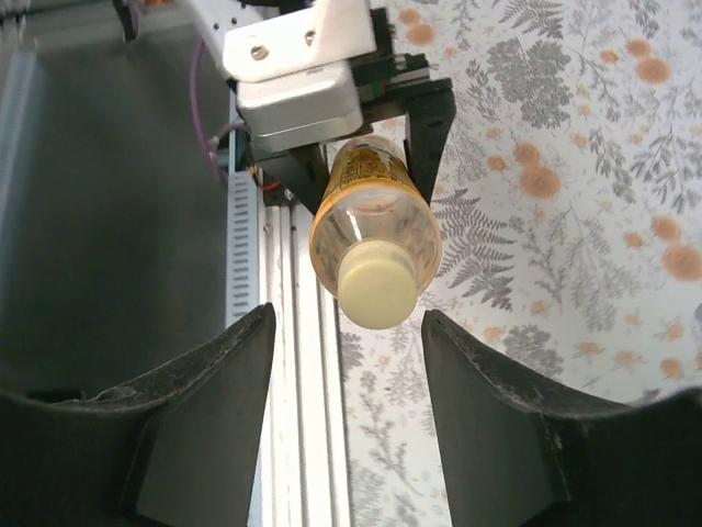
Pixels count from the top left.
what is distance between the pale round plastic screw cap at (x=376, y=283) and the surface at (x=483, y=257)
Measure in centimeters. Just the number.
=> 36.8
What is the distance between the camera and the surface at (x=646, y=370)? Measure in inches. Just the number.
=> 16.9
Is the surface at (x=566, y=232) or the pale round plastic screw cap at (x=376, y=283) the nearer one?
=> pale round plastic screw cap at (x=376, y=283)
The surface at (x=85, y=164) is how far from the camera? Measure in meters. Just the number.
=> 0.620
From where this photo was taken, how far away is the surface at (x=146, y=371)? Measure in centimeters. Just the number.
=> 49.9
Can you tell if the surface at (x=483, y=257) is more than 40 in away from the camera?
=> No.
